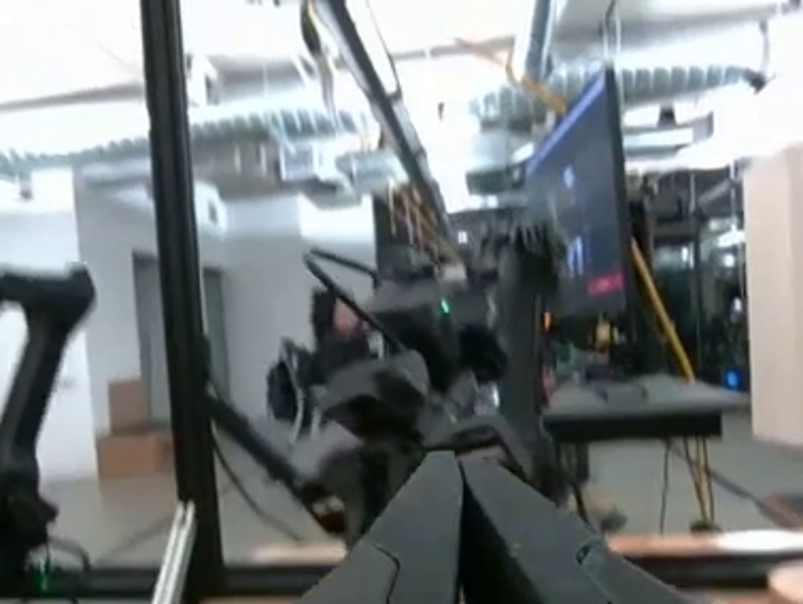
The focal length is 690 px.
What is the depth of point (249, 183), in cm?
490.6
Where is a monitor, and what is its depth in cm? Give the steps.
Position in the image: (576, 166)
Edge pixels: (570, 108), (586, 313)
Span in pixels = sqrt((586 - 570)**2 + (313 - 108)**2) = 206 px
Real span ~ 37.7 cm
Depth = focal length * real span / span in pixels = 690 * 37.7 / 206 = 126.3 cm
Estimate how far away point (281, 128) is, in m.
4.893
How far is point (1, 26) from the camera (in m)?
3.902
